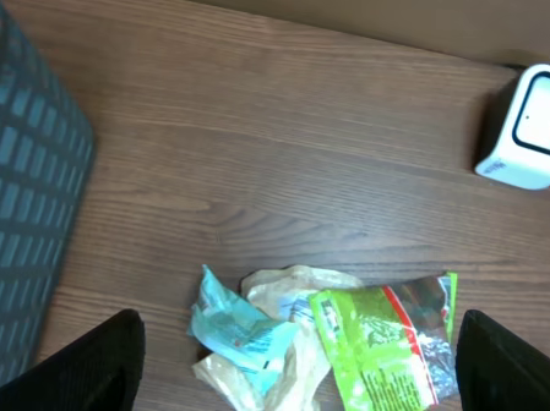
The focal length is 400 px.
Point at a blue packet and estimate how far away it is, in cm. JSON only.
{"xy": [235, 330], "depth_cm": 37.8}
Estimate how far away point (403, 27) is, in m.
0.501
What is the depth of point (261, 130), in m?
0.488
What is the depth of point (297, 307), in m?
0.408
